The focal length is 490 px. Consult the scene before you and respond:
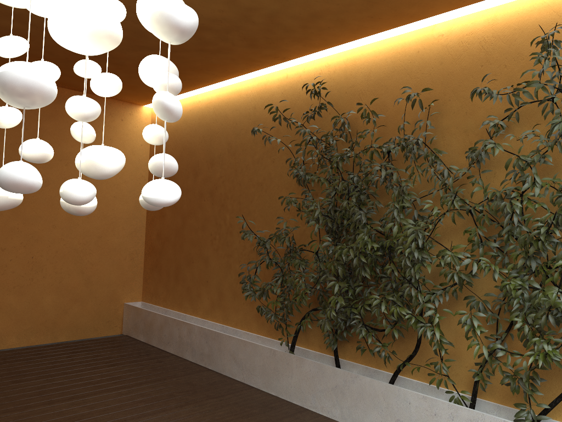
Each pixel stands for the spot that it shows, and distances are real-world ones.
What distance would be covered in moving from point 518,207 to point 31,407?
3.73 meters

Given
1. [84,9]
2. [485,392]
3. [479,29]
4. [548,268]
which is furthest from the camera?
[479,29]

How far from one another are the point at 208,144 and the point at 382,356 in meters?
3.21

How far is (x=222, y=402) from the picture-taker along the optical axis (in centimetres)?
399

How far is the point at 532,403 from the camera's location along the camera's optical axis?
2.96 metres

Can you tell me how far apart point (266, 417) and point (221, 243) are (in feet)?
6.80

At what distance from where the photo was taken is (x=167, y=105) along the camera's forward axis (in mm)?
1031

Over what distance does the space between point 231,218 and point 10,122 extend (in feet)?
12.9

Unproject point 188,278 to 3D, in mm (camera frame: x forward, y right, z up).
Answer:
(5715, -1086, -790)

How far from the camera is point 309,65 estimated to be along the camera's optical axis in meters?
4.47

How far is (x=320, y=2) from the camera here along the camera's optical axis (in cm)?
331

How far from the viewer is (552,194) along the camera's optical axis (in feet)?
9.06

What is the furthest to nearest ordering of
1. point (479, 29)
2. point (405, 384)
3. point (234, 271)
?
point (234, 271) → point (405, 384) → point (479, 29)

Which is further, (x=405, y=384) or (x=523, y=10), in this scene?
(x=405, y=384)

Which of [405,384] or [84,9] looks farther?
[405,384]

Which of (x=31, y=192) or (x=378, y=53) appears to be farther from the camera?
(x=378, y=53)

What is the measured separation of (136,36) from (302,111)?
1567 millimetres

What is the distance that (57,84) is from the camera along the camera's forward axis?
222 inches

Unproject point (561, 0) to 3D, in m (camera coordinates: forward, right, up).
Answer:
(2.96, 1.71, 1.28)

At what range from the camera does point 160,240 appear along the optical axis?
622cm

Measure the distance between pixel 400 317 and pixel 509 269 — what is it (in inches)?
35.8

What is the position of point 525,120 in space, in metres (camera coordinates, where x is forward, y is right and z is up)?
(3.08, 1.55, 0.57)

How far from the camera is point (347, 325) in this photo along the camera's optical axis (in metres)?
3.70
